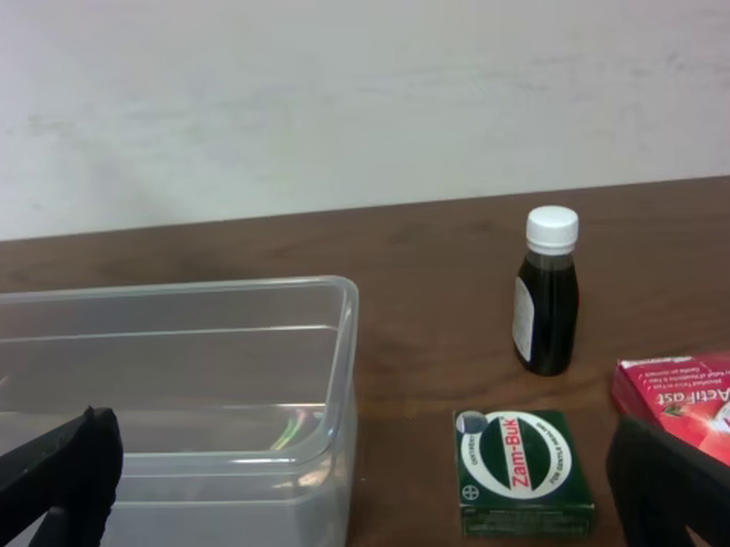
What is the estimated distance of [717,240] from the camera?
464 millimetres

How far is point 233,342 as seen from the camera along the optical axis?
0.325m

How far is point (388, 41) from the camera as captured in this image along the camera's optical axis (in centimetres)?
50.9

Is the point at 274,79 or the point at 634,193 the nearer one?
the point at 274,79

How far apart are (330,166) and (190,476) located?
435 mm

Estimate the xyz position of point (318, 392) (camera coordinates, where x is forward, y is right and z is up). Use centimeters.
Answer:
(34.1, -3.2, -8.2)

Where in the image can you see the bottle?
(548, 297)

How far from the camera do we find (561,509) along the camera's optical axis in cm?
23.3

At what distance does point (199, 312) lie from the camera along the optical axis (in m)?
0.313

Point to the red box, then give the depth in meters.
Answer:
(726, 426), 0.249 meters

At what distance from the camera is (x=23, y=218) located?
621 millimetres

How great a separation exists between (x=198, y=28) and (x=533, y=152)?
0.389 meters

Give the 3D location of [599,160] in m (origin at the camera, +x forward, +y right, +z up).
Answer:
(0.574, 0.275, 0.132)

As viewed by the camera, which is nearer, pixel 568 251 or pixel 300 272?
pixel 568 251

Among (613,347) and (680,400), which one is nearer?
(680,400)

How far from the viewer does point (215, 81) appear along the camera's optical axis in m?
0.530

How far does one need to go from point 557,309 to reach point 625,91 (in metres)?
0.353

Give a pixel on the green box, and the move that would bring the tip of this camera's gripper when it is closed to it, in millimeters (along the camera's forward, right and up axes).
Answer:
[520,471], offset (154, 79, -66)

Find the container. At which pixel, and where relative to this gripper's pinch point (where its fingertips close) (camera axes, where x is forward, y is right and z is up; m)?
(186,380), offset (0.248, -0.124, -0.040)

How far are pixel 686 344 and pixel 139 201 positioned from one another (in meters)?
0.587

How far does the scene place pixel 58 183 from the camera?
0.595 m
